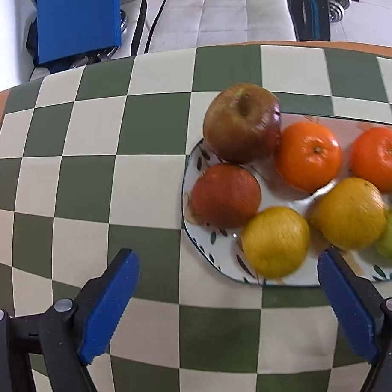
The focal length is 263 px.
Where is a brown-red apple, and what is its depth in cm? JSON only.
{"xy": [241, 122], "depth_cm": 19.1}
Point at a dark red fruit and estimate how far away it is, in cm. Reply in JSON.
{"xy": [226, 194], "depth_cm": 20.1}
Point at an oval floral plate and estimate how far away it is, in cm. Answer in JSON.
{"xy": [208, 252], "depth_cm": 22.0}
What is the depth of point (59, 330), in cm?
6.1
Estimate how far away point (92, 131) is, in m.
0.284
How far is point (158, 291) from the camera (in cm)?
24.0
